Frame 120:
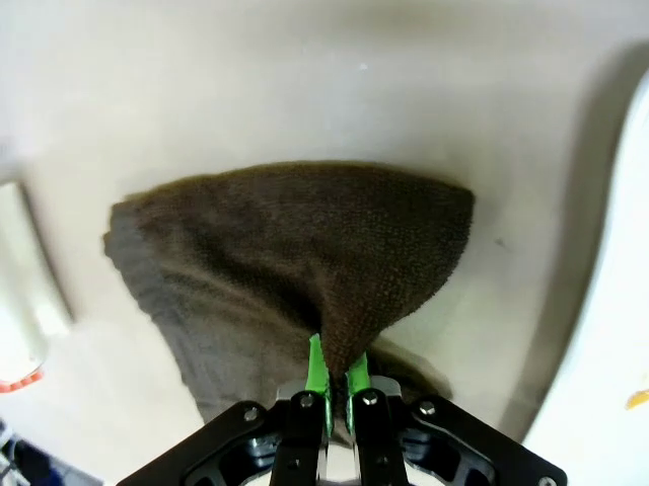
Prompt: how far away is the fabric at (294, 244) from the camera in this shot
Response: 0.135 m

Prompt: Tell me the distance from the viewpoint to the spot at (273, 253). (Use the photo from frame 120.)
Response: 0.138 m

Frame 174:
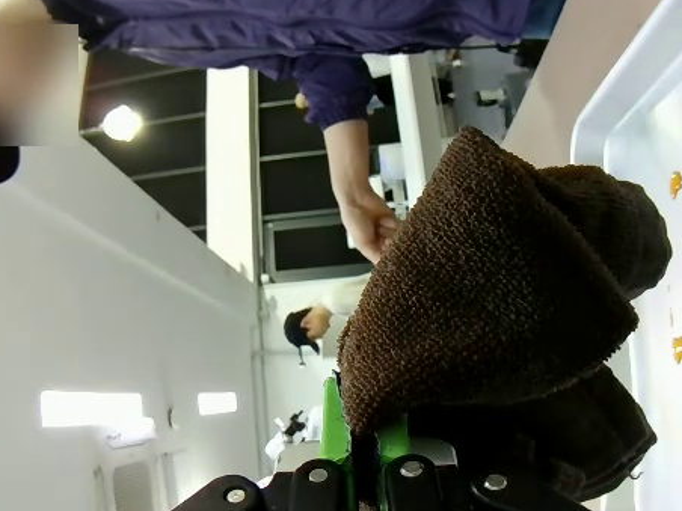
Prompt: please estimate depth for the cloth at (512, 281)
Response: 0.107 m

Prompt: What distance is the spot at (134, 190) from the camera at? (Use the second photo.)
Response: 3.585 m

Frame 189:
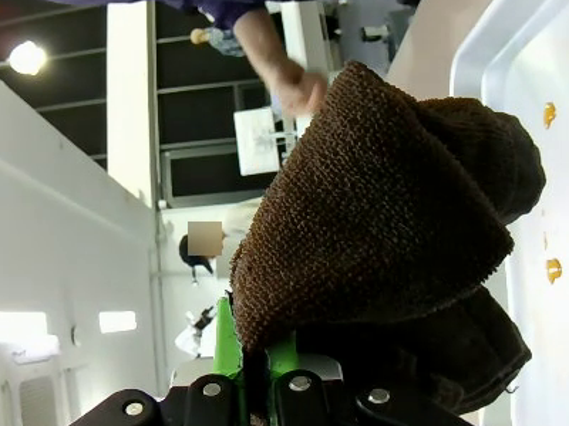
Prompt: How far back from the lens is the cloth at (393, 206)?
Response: 0.110 m

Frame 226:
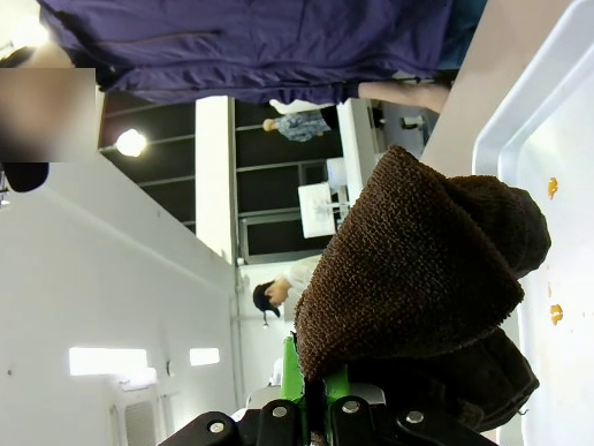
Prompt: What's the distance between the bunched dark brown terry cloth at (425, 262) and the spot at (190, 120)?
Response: 6.197 m

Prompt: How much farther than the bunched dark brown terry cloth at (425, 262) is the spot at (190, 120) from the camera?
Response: 5.796 m

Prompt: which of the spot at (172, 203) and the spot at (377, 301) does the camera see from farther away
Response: the spot at (172, 203)

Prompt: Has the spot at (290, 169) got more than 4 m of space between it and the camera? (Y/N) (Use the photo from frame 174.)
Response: Y

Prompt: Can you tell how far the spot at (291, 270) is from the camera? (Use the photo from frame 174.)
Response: 6.265 m

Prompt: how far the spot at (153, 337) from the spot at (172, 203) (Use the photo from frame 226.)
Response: 2.672 m

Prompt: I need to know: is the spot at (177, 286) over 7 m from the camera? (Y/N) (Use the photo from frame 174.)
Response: N

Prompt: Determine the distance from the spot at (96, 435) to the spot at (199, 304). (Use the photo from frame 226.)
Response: 2.490 m

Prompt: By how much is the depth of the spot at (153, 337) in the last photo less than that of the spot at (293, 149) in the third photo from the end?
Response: 2.807 m

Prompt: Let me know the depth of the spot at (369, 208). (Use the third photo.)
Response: 0.111 m

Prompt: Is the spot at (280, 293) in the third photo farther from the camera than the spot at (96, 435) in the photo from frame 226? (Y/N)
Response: N

